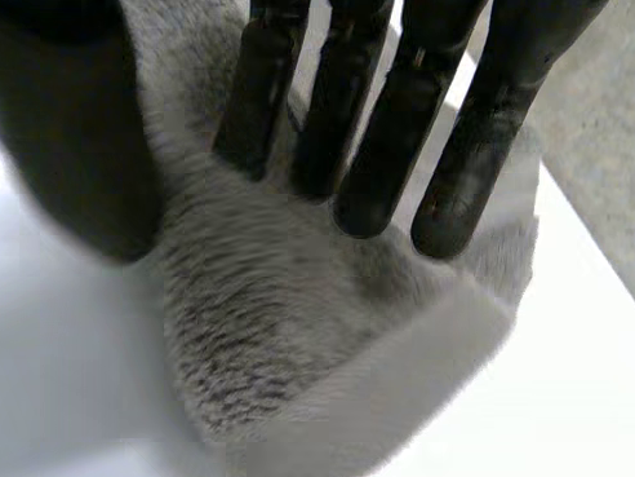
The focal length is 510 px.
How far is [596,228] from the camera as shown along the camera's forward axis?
1.881ft

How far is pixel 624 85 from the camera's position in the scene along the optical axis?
551 mm

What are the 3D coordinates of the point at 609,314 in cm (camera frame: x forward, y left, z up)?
(49.1, -27.3, -7.2)

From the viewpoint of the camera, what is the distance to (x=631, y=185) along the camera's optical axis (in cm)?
55.2

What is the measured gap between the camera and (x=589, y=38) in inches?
22.34

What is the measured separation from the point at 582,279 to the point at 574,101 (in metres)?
0.210

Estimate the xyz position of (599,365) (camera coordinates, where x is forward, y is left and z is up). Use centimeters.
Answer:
(43.7, -23.6, -10.6)

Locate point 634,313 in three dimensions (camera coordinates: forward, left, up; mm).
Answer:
(524, -316, -75)

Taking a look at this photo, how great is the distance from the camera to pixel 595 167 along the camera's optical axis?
0.571 metres

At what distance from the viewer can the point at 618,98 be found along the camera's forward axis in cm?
55.4

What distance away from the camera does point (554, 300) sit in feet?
1.476

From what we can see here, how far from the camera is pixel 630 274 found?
55.7 centimetres

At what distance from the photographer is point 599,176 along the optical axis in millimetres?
570
